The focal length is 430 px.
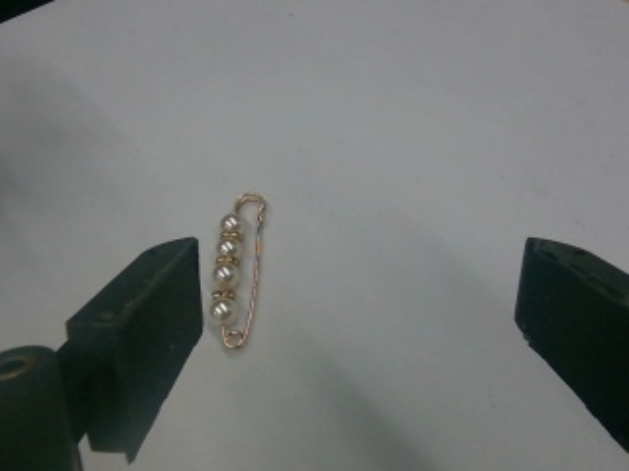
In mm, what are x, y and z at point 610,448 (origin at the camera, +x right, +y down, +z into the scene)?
(101, 73, 144)

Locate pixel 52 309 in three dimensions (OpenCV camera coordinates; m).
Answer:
(-0.112, 0.032, 0.183)

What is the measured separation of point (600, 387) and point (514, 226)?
0.13 meters

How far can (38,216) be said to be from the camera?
0.690 ft

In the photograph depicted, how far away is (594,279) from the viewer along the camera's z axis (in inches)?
3.01

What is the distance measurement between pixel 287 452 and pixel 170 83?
217mm

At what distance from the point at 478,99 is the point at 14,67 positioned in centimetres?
29.1

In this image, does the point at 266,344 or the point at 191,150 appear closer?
the point at 266,344

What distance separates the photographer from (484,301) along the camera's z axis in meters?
0.17

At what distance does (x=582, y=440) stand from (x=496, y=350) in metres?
0.04

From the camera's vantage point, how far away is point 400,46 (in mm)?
269

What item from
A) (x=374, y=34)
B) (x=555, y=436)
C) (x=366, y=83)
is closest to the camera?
(x=555, y=436)

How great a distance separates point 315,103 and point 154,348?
0.643 feet

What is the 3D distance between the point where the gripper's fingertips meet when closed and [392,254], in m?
0.08

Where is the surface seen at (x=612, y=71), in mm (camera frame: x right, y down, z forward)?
(174, -96, 246)

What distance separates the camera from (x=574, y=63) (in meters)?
0.25

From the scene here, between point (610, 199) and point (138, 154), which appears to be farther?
point (138, 154)

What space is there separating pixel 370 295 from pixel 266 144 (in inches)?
4.01

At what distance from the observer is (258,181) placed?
21.5 cm

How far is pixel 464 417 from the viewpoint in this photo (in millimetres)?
152

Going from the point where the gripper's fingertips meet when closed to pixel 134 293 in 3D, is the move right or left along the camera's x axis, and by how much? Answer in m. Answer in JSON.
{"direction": "left", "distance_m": 0.041}

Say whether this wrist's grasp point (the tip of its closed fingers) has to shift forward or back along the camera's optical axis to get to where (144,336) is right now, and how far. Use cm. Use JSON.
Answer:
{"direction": "back", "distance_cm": 4.0}

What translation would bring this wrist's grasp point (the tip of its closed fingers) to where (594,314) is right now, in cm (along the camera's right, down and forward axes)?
(4.0, 0.8, -3.7)

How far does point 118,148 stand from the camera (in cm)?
23.3

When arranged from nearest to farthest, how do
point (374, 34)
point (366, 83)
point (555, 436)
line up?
point (555, 436) < point (366, 83) < point (374, 34)

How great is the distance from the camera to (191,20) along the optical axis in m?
0.30
